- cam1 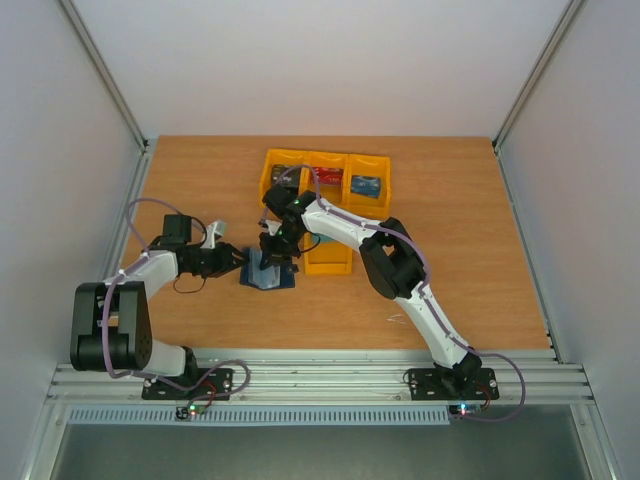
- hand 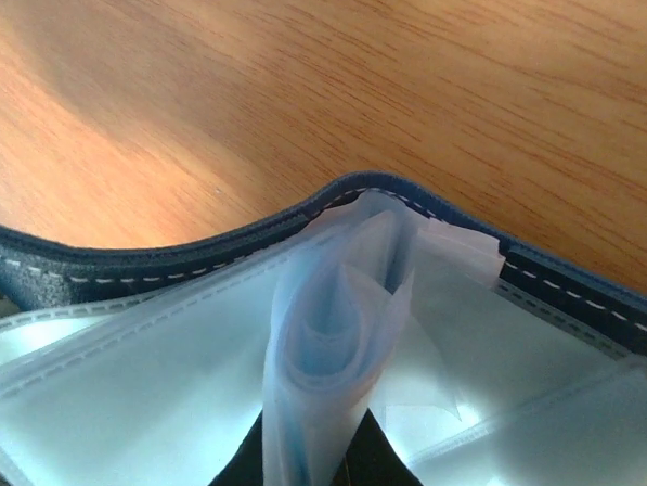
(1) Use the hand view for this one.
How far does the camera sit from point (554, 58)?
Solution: 6.2 centimetres
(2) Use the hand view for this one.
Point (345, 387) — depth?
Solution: 6.6 centimetres
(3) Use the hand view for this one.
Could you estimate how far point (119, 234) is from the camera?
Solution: 18.7 centimetres
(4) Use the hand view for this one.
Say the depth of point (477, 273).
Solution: 7.1 centimetres
